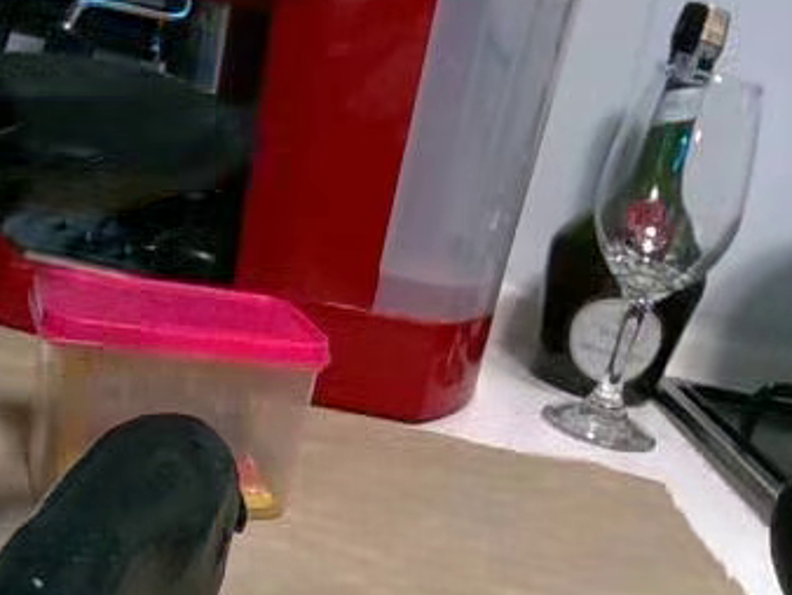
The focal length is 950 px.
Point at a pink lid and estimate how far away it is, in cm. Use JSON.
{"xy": [179, 315], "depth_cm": 30.6}
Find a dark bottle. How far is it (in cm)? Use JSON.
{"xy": [572, 293], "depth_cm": 59.5}
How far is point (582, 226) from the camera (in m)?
0.60
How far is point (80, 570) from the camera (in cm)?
6.8
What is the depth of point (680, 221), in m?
0.51
